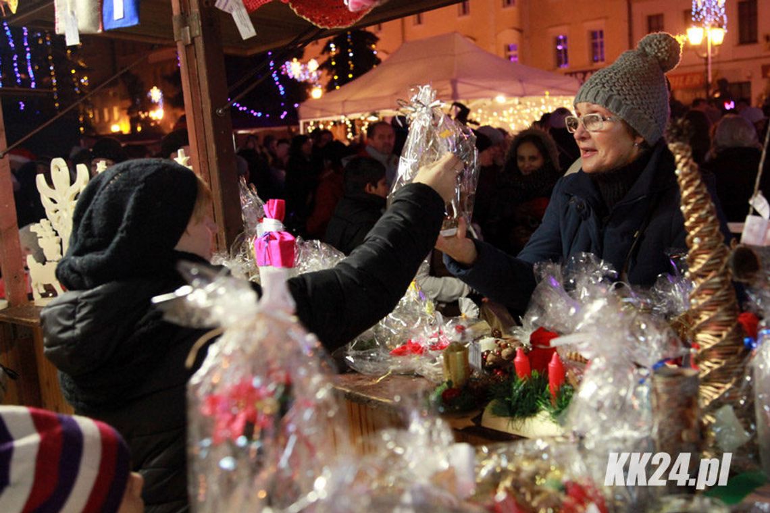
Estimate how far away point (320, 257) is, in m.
3.299
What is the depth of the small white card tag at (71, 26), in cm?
339.1
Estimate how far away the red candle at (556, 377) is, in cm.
198.0
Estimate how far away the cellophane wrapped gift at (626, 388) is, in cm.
128.6
